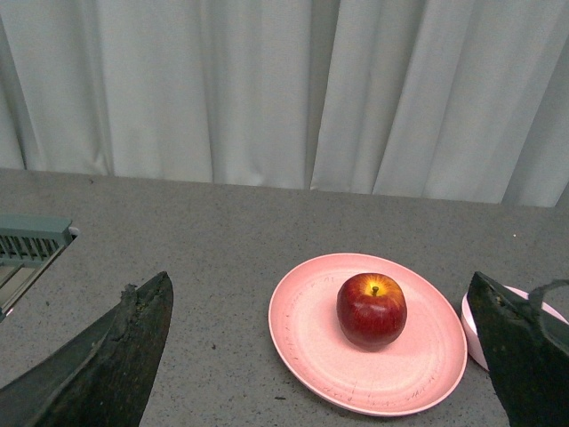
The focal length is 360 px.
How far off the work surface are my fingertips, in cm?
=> 27.7 cm.
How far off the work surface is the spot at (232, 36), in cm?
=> 27.6 cm.
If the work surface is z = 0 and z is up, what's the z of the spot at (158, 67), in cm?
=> 22.1 cm.
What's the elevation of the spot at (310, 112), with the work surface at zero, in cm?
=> 15.7 cm.
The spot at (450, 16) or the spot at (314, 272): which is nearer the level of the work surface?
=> The spot at (314, 272).
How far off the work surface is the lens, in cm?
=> 34.7 cm.
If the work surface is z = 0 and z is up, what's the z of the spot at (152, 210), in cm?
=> 0.0 cm.
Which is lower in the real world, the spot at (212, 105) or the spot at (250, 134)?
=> The spot at (250, 134).
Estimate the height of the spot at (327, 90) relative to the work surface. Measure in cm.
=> 20.5 cm.
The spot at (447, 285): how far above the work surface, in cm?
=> 0.0 cm.
